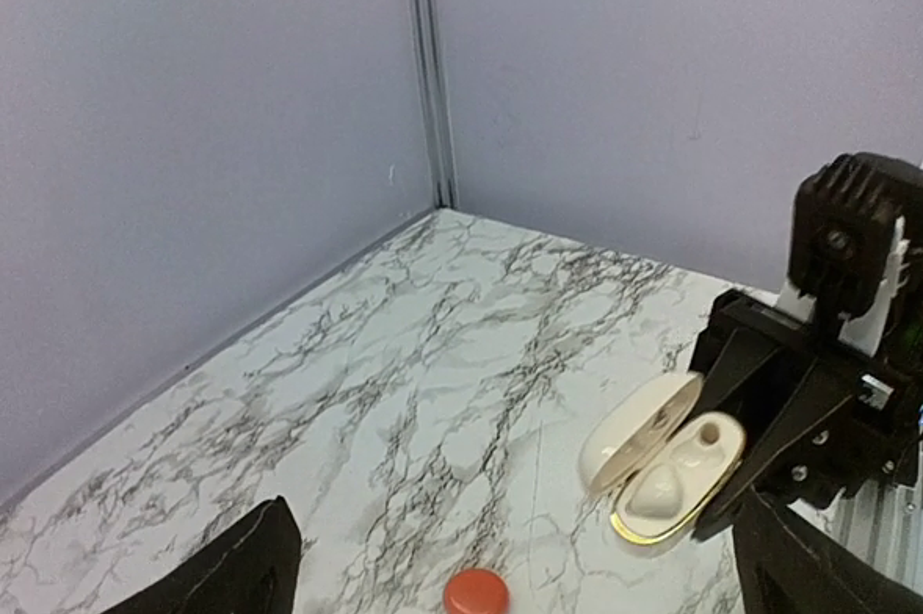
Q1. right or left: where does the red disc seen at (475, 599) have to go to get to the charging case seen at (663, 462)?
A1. right

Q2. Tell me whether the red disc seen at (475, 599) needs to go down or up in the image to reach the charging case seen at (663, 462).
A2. up

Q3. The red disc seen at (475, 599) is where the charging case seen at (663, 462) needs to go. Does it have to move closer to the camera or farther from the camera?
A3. farther

